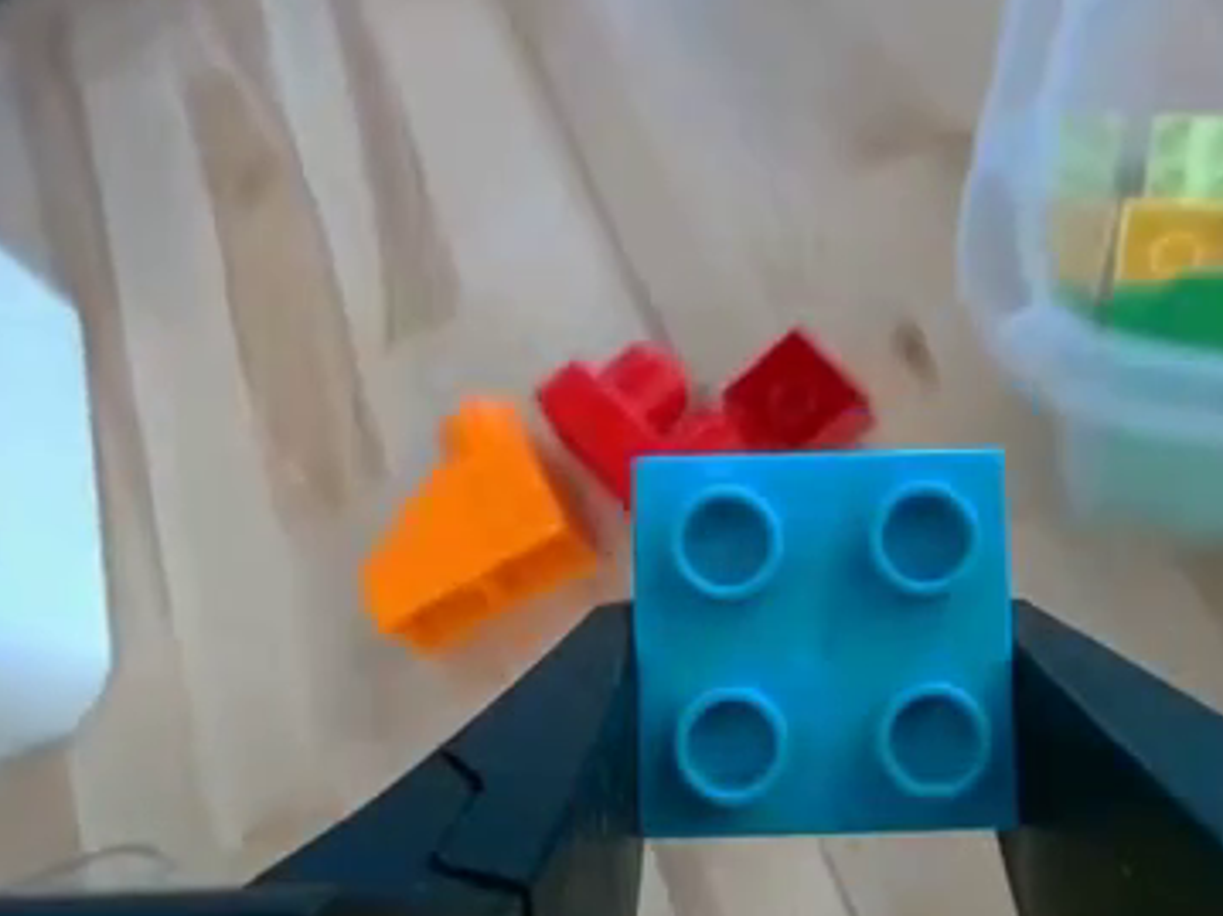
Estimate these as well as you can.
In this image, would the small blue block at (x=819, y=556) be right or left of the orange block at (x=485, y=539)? right
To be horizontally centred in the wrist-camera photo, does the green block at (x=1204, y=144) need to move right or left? left
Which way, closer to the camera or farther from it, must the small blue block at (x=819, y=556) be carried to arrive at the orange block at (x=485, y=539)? farther
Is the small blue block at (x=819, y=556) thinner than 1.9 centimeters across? no
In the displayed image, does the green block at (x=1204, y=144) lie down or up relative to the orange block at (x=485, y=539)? up
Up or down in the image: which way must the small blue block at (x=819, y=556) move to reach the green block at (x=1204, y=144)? up
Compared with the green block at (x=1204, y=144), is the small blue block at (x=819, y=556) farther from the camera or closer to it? closer
